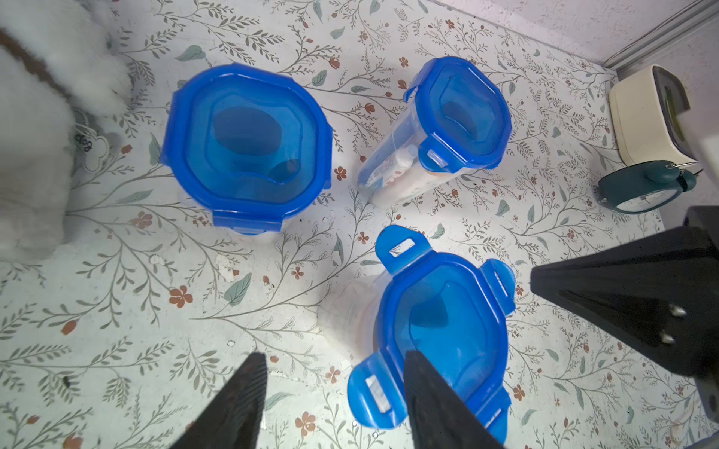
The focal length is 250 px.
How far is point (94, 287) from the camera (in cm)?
21.3
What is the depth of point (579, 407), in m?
0.34
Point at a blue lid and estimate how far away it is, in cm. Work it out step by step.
Location: (260, 183)
Edge pixels: (192, 77), (304, 208)
Size in the image = sqrt((304 - 192)^2 + (208 - 77)^2) = 172 px
True size: about 8.6 cm
Depth = focal length * true size / size in the image = 250 * 8.6 / 172 = 12.5 cm
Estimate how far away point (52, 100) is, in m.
0.18
